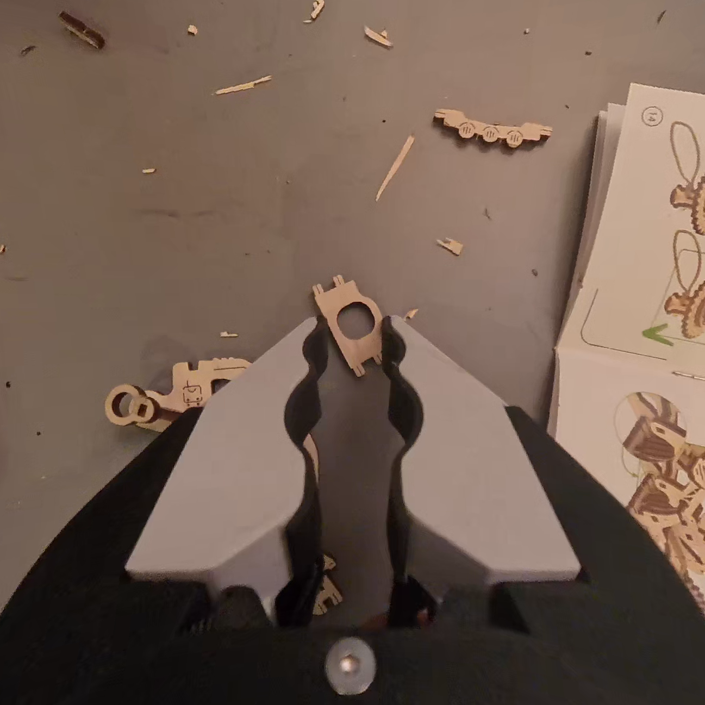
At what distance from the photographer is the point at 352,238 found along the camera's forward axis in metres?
0.16

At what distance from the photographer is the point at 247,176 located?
164mm

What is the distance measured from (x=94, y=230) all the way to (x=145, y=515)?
13.3 cm

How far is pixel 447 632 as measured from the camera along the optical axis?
52 mm

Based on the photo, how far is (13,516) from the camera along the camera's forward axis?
0.15 m

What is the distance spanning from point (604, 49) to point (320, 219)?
0.12 meters

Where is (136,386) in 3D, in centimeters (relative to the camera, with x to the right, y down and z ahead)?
(-7.7, 1.2, 15.7)

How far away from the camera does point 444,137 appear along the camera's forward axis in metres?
0.16

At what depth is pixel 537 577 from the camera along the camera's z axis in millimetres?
62

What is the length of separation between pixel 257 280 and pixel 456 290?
0.07 m

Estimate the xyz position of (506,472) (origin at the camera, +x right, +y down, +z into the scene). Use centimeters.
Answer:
(2.8, 2.2, 7.8)

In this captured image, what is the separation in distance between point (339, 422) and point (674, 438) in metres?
0.11

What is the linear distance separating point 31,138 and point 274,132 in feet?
0.30

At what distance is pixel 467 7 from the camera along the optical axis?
0.17 metres

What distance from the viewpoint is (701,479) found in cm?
13.6

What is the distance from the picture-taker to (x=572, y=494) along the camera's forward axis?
0.244ft

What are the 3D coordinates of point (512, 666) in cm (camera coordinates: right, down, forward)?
(1.8, 3.6, 4.8)
